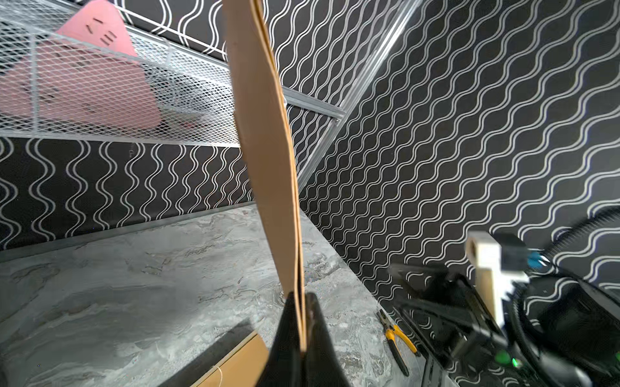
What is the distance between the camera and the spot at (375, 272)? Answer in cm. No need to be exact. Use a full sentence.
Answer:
From the lens, the spot at (375, 272) is about 82 cm away.
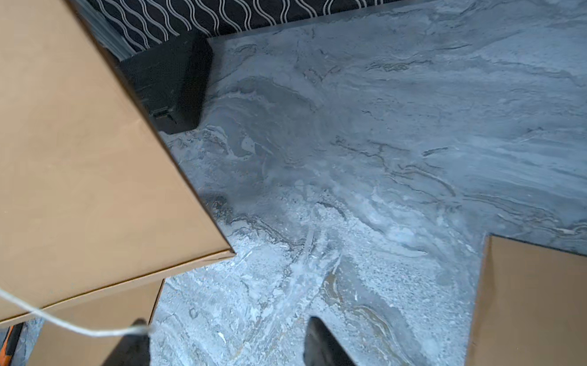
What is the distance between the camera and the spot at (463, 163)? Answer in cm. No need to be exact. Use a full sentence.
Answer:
From the lens, the spot at (463, 163) is about 35 cm away.
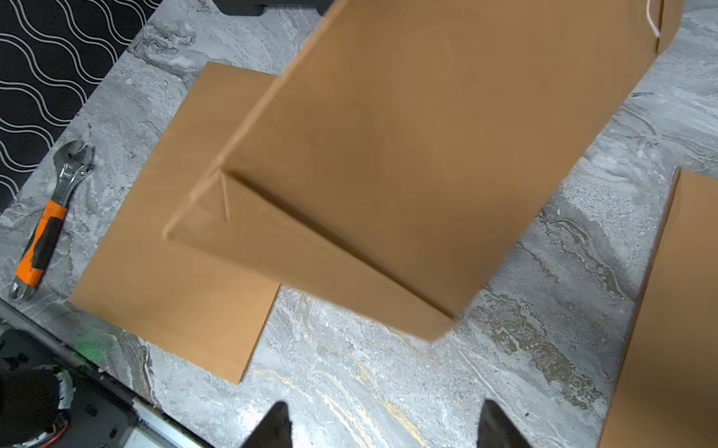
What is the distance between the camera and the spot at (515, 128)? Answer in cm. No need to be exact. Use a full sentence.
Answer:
From the lens, the spot at (515, 128) is about 20 cm away.
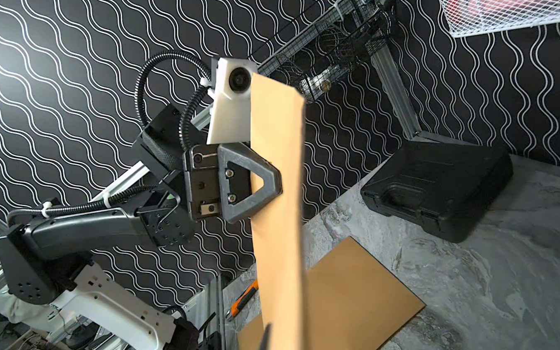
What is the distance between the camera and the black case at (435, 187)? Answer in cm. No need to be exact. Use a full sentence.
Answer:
From the lens, the black case at (435, 187) is about 54 cm away.
